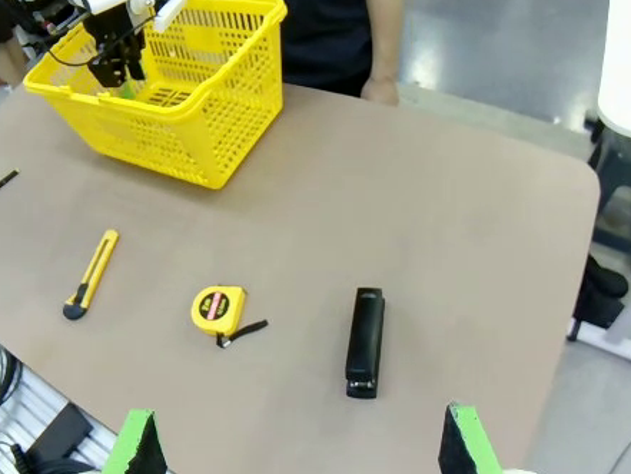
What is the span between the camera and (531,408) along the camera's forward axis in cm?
49.9

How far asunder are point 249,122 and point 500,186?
357 mm

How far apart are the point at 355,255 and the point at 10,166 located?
0.692m

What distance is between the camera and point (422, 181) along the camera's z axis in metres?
0.689

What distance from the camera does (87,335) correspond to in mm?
634

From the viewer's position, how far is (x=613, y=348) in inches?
53.94

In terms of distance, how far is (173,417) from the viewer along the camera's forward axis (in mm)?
554

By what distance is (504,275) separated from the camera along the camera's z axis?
1.942 feet

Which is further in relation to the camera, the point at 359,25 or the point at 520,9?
the point at 520,9

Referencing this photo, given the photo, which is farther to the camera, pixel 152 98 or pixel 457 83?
pixel 457 83

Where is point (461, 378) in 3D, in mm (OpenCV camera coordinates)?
(158, 150, 531)

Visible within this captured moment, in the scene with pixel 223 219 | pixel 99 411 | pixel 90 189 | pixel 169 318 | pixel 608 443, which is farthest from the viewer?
pixel 608 443

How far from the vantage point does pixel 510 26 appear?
7.745 ft

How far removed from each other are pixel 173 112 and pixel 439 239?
0.352 m

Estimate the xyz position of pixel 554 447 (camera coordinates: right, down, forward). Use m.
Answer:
(0.678, 0.581, 1.275)

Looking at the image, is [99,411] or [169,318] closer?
[99,411]

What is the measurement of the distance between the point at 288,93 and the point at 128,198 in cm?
30.7

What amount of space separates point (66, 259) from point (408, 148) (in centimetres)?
52.7

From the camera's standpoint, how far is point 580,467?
1226mm

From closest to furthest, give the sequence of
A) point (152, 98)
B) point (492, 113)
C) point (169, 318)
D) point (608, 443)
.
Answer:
point (169, 318) < point (152, 98) < point (608, 443) < point (492, 113)

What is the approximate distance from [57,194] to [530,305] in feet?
2.415

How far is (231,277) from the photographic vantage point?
651 millimetres

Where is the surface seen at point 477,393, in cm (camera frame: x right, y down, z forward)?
(17.3, 16.4, 51.9)
